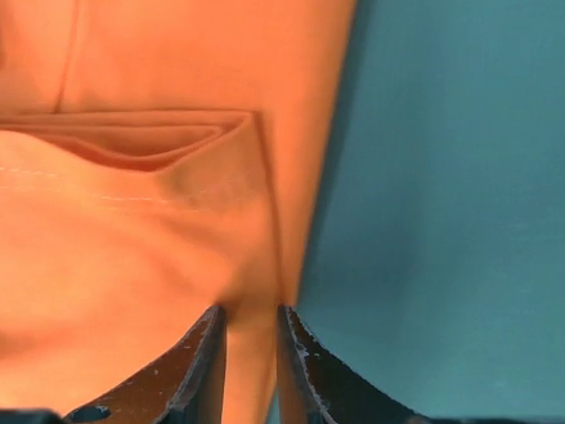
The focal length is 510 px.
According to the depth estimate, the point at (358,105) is 133 mm from the camera.
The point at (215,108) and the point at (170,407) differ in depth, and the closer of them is the point at (170,407).
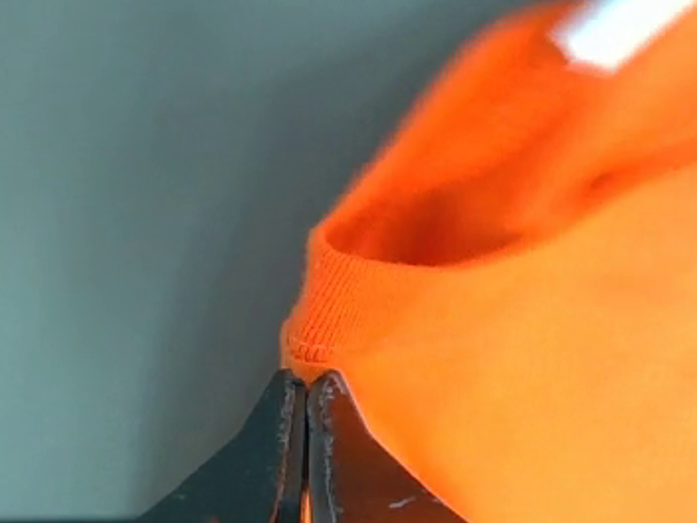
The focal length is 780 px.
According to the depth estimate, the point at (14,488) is 200 mm from the camera.
